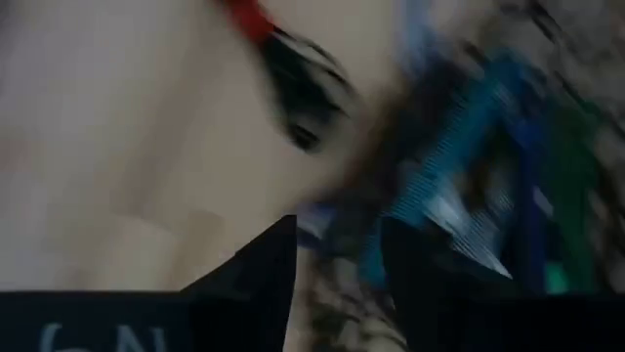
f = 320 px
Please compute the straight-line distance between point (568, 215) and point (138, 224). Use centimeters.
Around 30.5 centimeters, point to point.
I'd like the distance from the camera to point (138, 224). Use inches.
9.0 inches, roughly.
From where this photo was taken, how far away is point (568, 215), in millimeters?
It's about 217 millimeters away.
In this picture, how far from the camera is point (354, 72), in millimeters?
The depth is 229 millimeters.
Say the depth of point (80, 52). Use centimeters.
21.5 centimeters from the camera.
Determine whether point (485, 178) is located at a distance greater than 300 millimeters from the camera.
No
